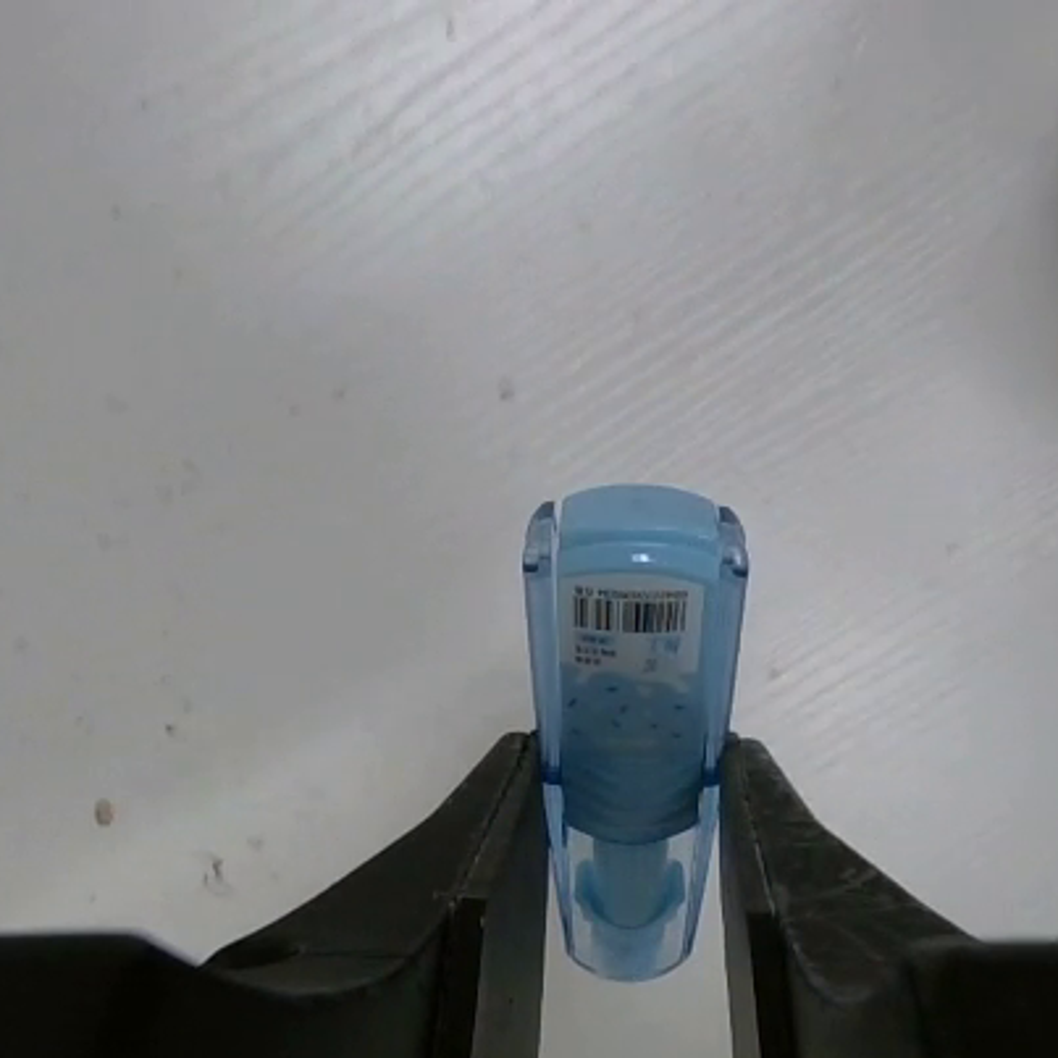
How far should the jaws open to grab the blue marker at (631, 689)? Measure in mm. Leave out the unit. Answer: 24
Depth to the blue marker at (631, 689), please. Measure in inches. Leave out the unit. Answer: 4.8
